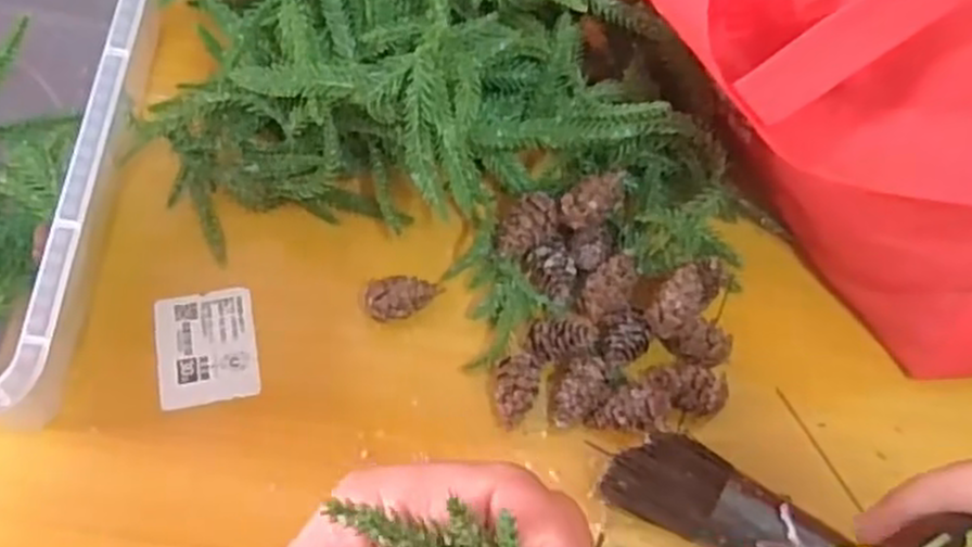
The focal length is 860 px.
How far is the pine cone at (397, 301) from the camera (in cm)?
42.4
